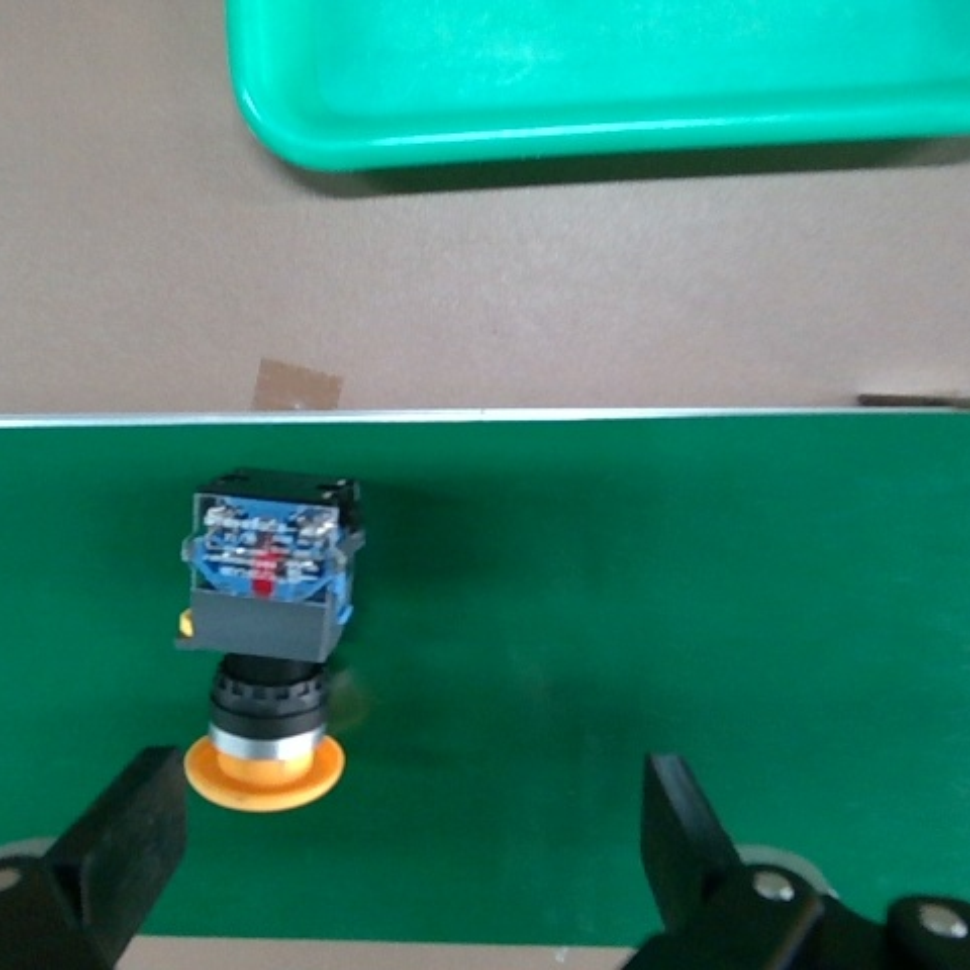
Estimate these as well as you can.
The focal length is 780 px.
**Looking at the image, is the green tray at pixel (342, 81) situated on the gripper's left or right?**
Left.

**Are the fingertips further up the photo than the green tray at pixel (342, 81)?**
No.

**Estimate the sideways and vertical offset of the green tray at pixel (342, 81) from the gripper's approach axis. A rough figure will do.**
Left by 3 centimeters and up by 18 centimeters.

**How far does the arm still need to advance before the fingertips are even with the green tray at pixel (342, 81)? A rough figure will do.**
Around 11 centimeters.

